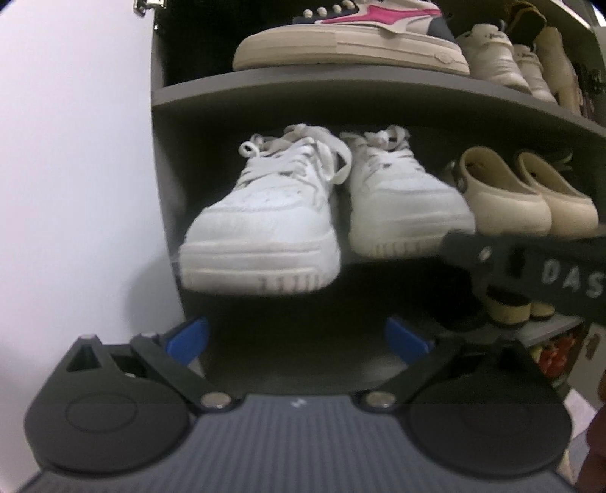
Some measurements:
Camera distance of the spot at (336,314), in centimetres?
49
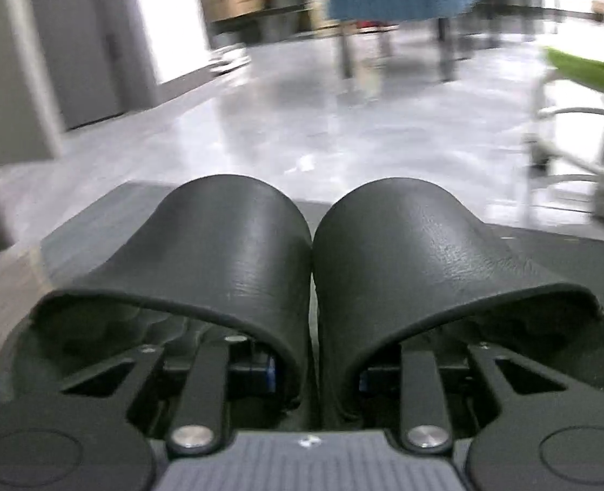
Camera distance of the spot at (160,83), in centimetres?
128
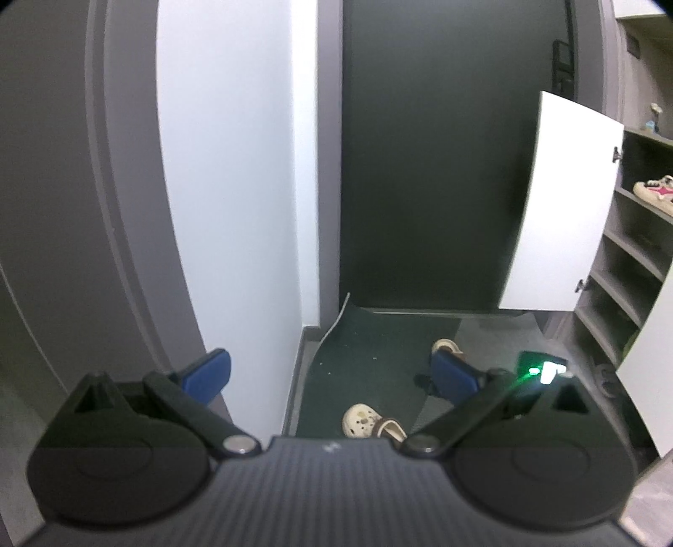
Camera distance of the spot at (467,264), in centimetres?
118
